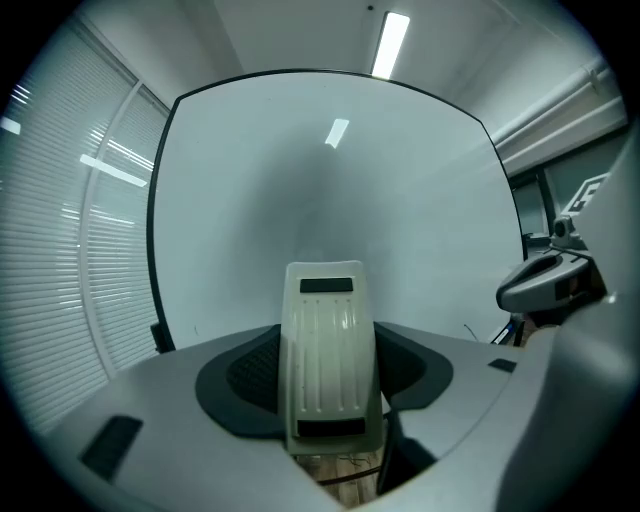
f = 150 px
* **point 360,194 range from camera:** 24 cm
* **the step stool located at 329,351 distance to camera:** 7 cm
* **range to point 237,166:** 21 cm
